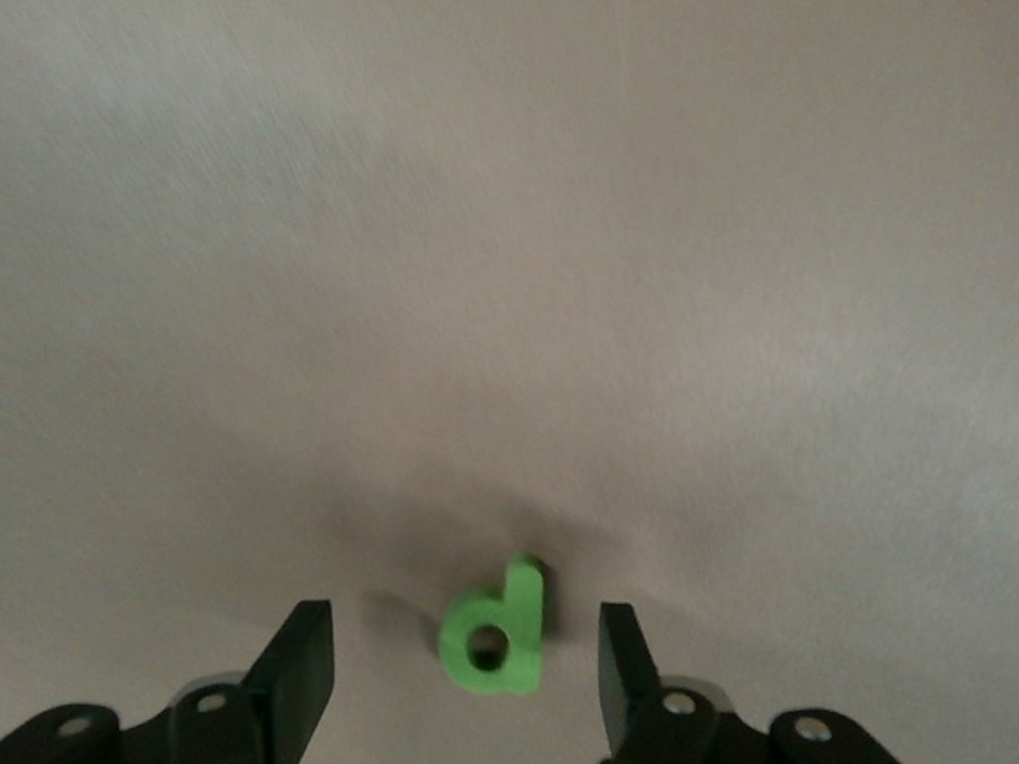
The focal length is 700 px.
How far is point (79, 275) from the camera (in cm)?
16.2
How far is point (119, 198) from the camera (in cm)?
16.0
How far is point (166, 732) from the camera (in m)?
0.112
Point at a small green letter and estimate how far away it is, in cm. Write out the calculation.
Position in the image: (491, 631)
Edge pixels: (445, 621), (542, 626)
Size in pixels = √((542 - 445)² + (626 - 621)²) = 97 px
Physical size ≈ 2.3 cm
Depth = focal length · physical size / size in pixels = 700 · 2.3 / 97 = 16.6 cm
